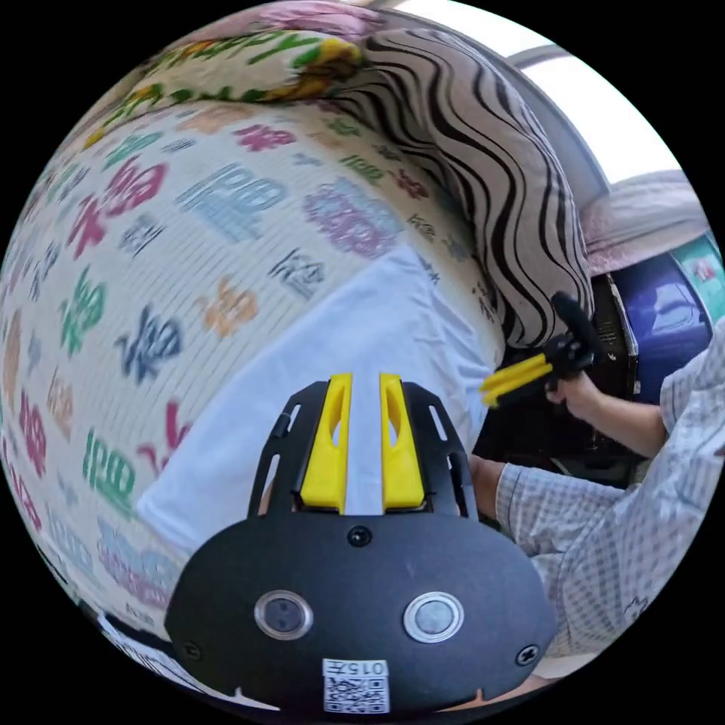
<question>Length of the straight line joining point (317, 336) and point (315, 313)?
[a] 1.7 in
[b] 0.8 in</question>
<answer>b</answer>
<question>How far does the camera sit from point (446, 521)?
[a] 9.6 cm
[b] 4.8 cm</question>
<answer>b</answer>
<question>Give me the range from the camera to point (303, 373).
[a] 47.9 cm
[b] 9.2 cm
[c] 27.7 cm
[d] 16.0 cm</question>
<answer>d</answer>
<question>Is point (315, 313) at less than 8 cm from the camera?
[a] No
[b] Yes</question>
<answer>a</answer>
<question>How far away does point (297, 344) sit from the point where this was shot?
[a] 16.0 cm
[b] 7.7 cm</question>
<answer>a</answer>
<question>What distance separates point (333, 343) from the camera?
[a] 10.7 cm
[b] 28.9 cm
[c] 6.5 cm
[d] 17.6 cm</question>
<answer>d</answer>
